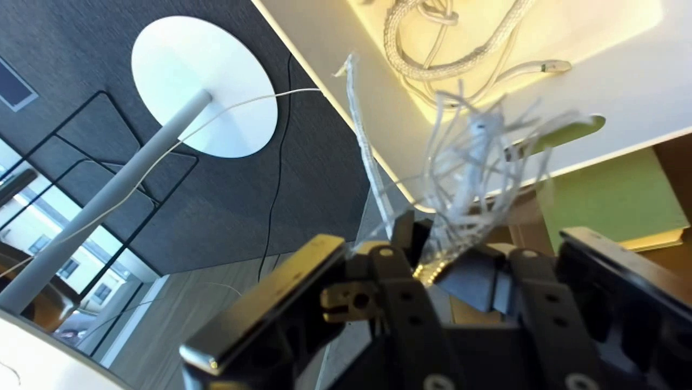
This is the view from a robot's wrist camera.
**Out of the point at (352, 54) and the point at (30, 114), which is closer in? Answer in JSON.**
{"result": "point at (352, 54)"}

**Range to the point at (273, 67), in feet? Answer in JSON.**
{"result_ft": 4.4}

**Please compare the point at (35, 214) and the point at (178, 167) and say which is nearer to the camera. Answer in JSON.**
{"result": "point at (178, 167)"}

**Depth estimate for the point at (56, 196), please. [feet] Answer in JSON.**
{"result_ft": 6.9}

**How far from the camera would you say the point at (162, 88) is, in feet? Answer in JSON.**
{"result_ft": 5.0}

